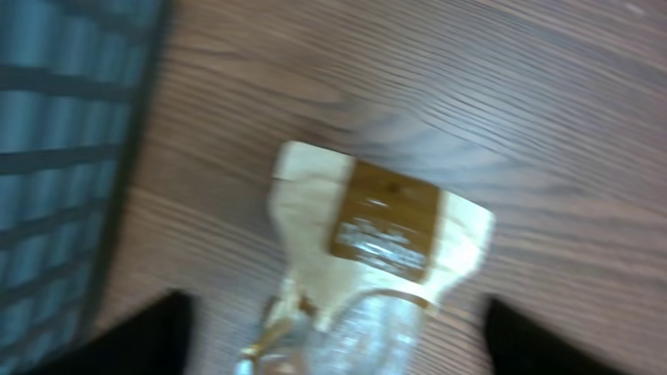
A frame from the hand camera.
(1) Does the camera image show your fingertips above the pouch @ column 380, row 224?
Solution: no
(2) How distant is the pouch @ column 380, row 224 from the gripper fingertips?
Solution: 0.122 m
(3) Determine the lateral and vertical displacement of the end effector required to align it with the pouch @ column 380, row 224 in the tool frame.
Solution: 0.030 m to the right and 0.042 m down
